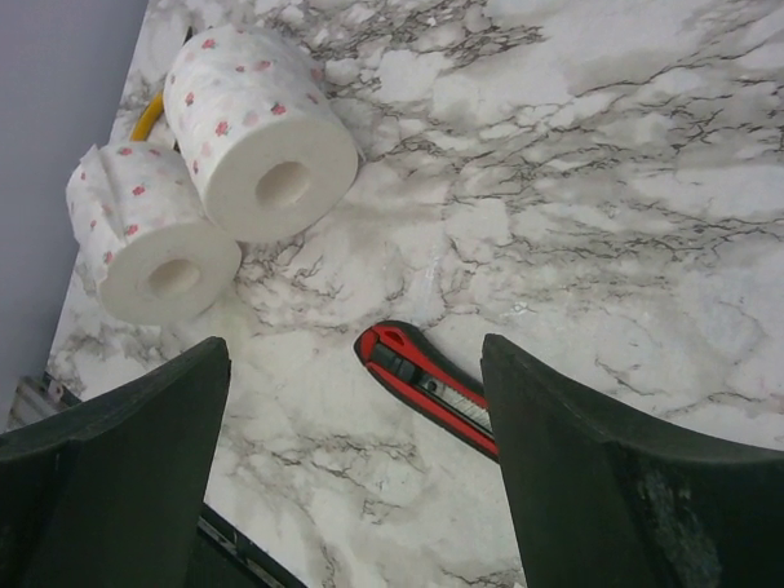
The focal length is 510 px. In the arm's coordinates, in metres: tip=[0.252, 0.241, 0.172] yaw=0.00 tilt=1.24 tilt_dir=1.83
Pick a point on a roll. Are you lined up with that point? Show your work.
Roll: pixel (271, 158)
Going straight down, the gripper lands at: (539, 381)
Offset right in the image ≈ -0.127 m
Offset up in the image ≈ 0.141 m
Image right, in the arm's axes = (cos(yaw), sin(yaw)) = (cos(0.00), sin(0.00)) = (1.000, 0.000)
Image up, in the arm's axes = (-sin(yaw), cos(yaw)) = (0.000, 1.000)
Move = offset right · image right + offset up · image up = -0.127 · (1.000, 0.000) + 0.141 · (0.000, 1.000) = (-0.127, 0.141) m
New position = tip + move = (0.252, 0.241) + (-0.127, 0.141) = (0.125, 0.382) m
Distance to move = √((-0.127)² + 0.141²) = 0.190 m
Lined up (within 0.02 m)? 0.190 ≥ 0.02, so no
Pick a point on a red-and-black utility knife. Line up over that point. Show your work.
Red-and-black utility knife: pixel (394, 352)
Going straight down, the gripper lands at: (539, 381)
Offset right in the image ≈ -0.079 m
Offset up in the image ≈ 0.021 m
Image right, in the arm's axes = (cos(yaw), sin(yaw)) = (cos(0.00), sin(0.00)) = (1.000, 0.000)
Image up, in the arm's axes = (-sin(yaw), cos(yaw)) = (0.000, 1.000)
Move = offset right · image right + offset up · image up = -0.079 · (1.000, 0.000) + 0.021 · (0.000, 1.000) = (-0.079, 0.021) m
New position = tip + move = (0.252, 0.241) + (-0.079, 0.021) = (0.173, 0.262) m
Distance to move = √((-0.079)² + 0.021²) = 0.082 m
Lined up before moving (within 0.02 m)? 0.082 ≥ 0.02, so no
